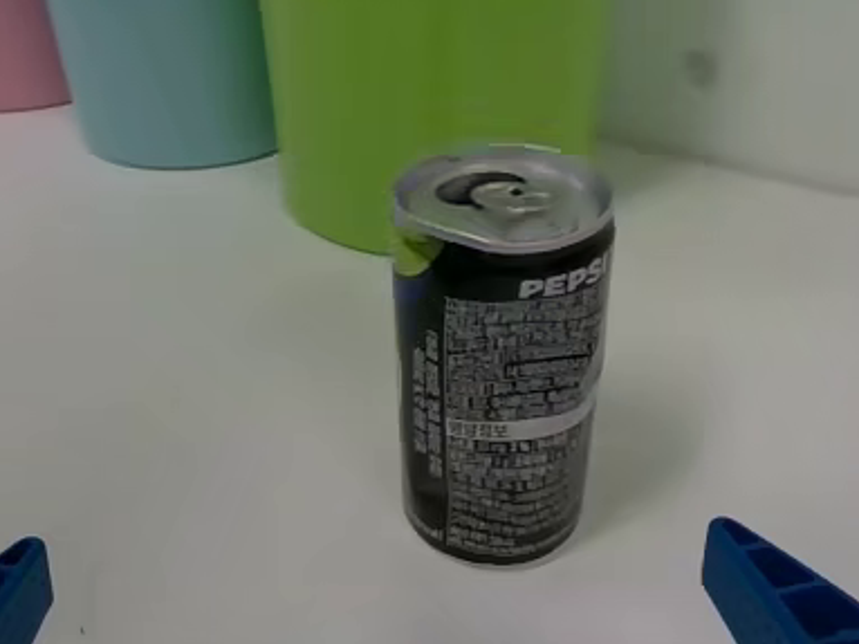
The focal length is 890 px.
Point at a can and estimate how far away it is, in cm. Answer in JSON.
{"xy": [503, 286], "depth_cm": 19.2}
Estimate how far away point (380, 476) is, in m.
0.274
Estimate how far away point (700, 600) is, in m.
0.230
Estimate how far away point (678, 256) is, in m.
0.377
